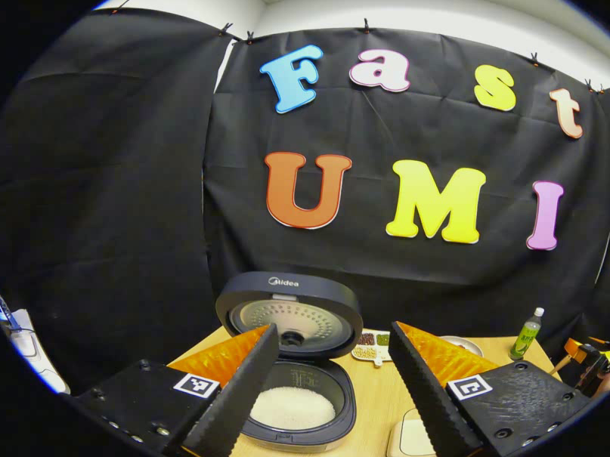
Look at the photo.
Q: Of the two, the point at (200, 131) and the point at (477, 181), which one is farther back? Answer in a sentence.
A: Of the point at (200, 131) and the point at (477, 181), the more remote from the camera is the point at (200, 131).
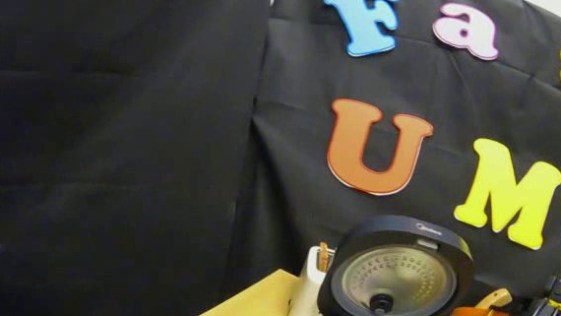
Q: Of the two, the white chopstick holder seen at (309, 291) and the point at (127, 257), which one is farther back? Answer in a sentence.
A: Of the white chopstick holder seen at (309, 291) and the point at (127, 257), the more remote from the camera is the point at (127, 257).
